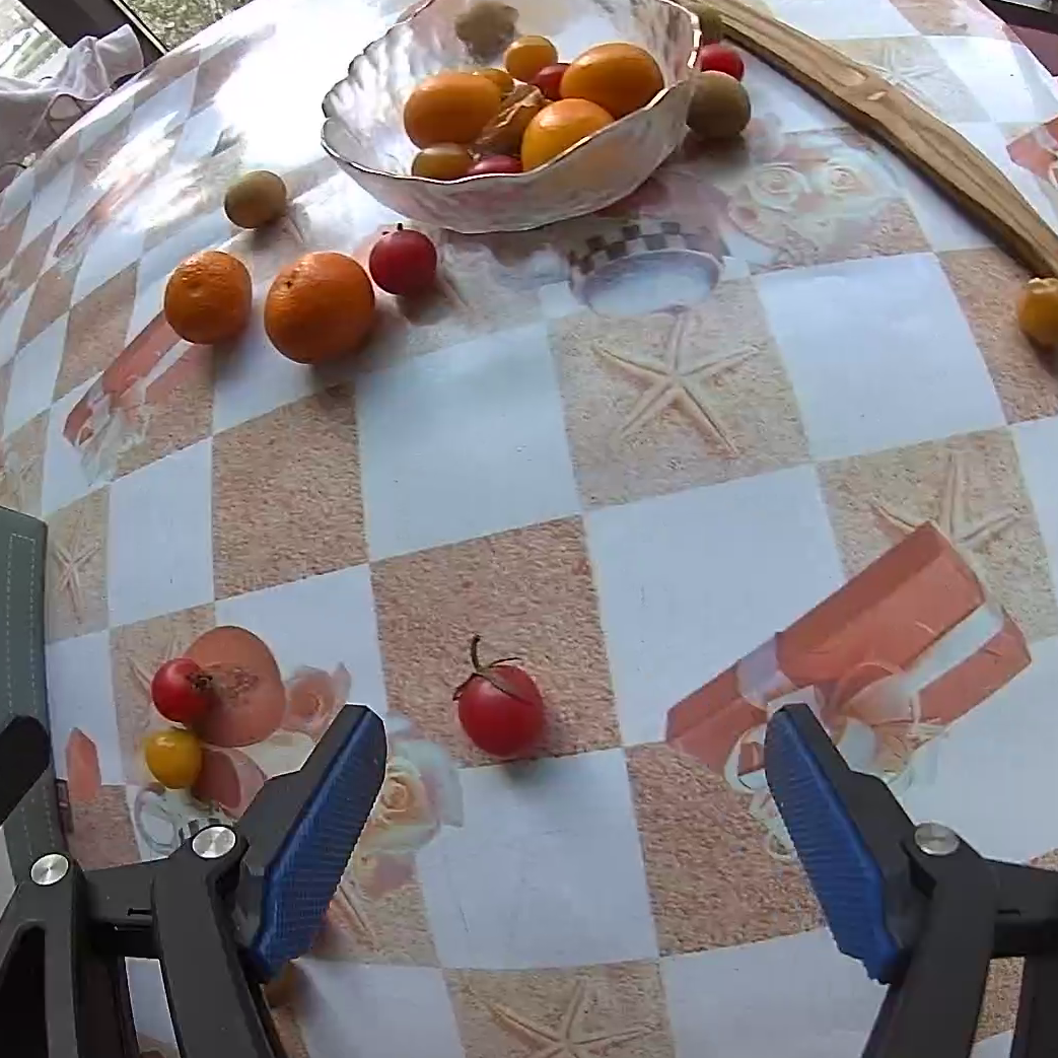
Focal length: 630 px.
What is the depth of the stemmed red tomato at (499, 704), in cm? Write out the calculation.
Real size ~ 2.5 cm
Endpoints: (462, 682), (547, 733)
Size in pixels = sqrt((547 - 462)**2 + (733 - 682)**2) = 99 px
Distance from the camera = focal length * real size / size in pixels = 630 * 2.5 / 99 = 15.9 cm
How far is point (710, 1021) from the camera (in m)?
0.139
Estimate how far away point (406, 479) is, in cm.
18.5
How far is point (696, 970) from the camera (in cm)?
14.4
